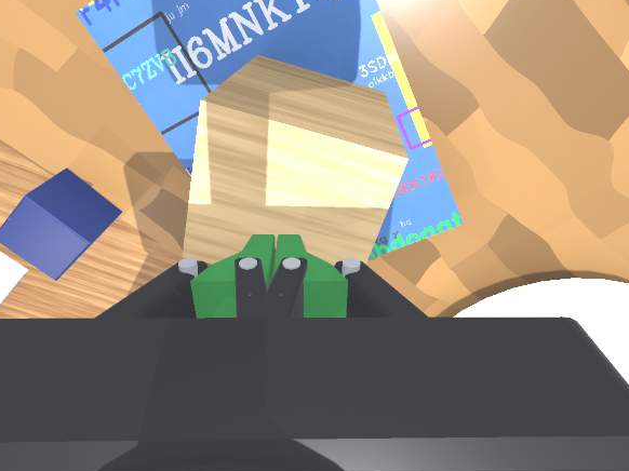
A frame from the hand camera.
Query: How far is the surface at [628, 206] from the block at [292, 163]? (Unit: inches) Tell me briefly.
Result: Around 9.0 inches.
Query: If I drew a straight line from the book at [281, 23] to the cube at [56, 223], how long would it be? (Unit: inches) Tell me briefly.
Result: Best guess: 6.4 inches.
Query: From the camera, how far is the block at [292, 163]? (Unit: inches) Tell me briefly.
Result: Close to 5.0 inches.
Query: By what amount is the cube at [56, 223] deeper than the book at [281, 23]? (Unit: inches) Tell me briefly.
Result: Close to 1.7 inches.
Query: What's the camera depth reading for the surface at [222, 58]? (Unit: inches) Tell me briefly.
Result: Depth: 7.8 inches.
